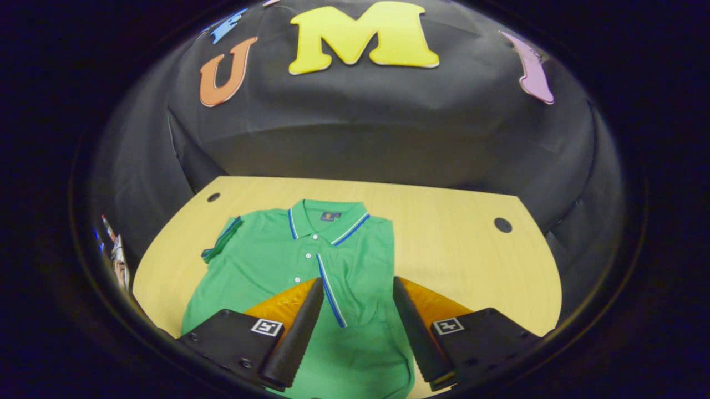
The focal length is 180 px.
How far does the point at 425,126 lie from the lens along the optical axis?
0.35 meters

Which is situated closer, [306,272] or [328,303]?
[328,303]

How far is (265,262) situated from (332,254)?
12.5cm

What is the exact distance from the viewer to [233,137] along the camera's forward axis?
1.464 ft

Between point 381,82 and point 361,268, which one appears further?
point 381,82

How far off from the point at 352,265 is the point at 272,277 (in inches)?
5.41

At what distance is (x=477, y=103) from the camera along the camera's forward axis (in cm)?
27.0

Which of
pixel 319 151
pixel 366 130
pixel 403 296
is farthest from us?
pixel 319 151

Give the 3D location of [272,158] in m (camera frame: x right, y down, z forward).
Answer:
(-0.259, -0.162, 0.497)

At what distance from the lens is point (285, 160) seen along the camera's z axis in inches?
19.49

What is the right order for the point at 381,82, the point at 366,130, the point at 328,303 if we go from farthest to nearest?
the point at 366,130
the point at 381,82
the point at 328,303

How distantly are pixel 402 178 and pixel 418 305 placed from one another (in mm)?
418

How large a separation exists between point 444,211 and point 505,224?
17.9 centimetres

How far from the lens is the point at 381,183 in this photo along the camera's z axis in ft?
1.63

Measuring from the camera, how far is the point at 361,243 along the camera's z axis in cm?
32.0

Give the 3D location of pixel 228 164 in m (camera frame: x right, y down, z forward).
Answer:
(-0.486, -0.173, 0.540)

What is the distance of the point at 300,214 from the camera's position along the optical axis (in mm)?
382

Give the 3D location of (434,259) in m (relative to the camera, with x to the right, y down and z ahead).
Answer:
(0.139, 0.108, 0.279)

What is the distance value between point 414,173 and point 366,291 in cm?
35.3

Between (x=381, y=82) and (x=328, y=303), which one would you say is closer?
(x=328, y=303)

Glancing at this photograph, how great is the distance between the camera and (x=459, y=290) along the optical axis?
0.22 meters

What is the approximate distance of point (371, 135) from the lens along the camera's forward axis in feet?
1.30

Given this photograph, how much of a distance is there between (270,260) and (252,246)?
6.4cm
